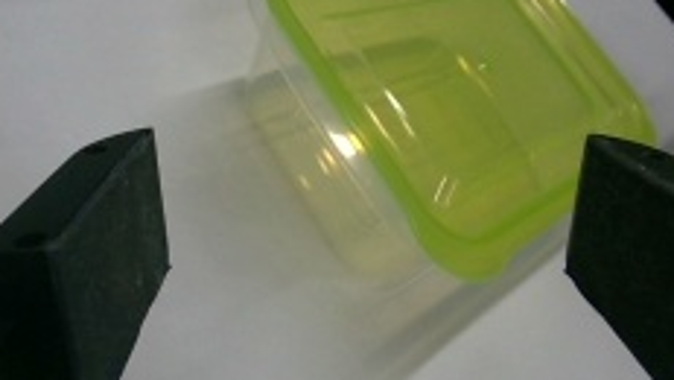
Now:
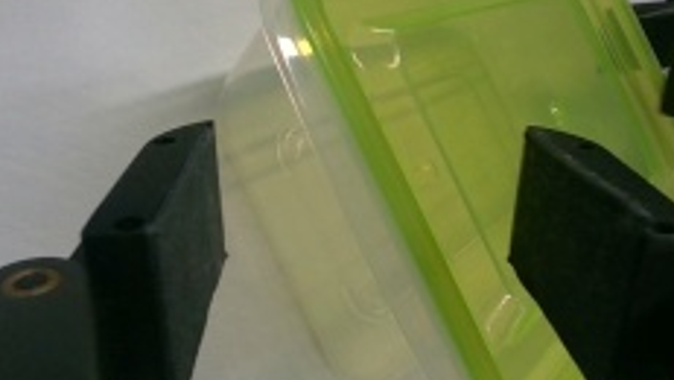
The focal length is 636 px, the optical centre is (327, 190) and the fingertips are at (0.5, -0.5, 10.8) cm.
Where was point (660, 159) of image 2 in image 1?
[603, 104]
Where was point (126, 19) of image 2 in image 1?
[179, 45]
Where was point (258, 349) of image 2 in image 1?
[283, 246]
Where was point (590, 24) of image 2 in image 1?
[527, 15]
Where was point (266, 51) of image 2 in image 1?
[268, 54]
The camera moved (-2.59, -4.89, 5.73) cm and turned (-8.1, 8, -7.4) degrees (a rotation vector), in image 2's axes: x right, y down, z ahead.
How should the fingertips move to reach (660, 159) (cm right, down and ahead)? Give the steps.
Match in image 1: (603, 104)
Lens distortion: small
With the camera's turn undone = (603, 104) rotated by (8.1, -8, 7.4) degrees = (522, 47)
Parallax in x = 522 - 660 = -138 px
Pixels from centre = 522 - 327 = 195 px
Depth = (focal length · move right - pixels from centre · move ahead) / parallax = (636 · (-2.59) - 195 · 5.73) / (-138) = (-1647.24 - 1117.35) / (-138) = -2764.59 / (-138) = 20.0 cm
Right of the camera = (x - centre x) · depth / focal length = (660 - 327) · 20.0 / 636 = 10.5 cm
Down from the camera = (y - centre y) · depth / focal length = (159 - 190) · 20.0 / 636 = -1.0 cm
From the fingertips = (right, down, depth) - fingertips = (10.5, -1.0, 20.0) - (0.5, -0.5, 10.8) = (10.0, -0.5, 9.2) cm
Between the fingers? no
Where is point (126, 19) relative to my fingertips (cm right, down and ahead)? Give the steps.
Match in image 1: (179, 45)
Lens distortion: small
With the camera's turn undone = (179, 45) rotated by (8.1, -8, 7.4) degrees = (100, -88)
Parallax in y = -88 - 19 = -107 px
Pixels from centre = -88 - 190 = -278 px
Depth = (focal length · move down - pixels from centre · move ahead) / parallax = (636 · (-4.89) - (-278) · 5.73) / (-107) = (-3110.04 - (-1592.94)) / (-107) = -1517.1 / (-107) = 14.2 cm
Right of the camera = (x - centre x) · depth / focal length = (126 - 327) · 14.2 / 636 = -4.5 cm
Down from the camera = (y - centre y) · depth / focal length = (19 - 190) · 14.2 / 636 = -3.8 cm
From the fingertips = (right, down, depth) - fingertips = (-4.5, -3.8, 14.2) - (0.5, -0.5, 10.8) = (-5.0, -3.3, 3.4) cm
Between the fingers? no
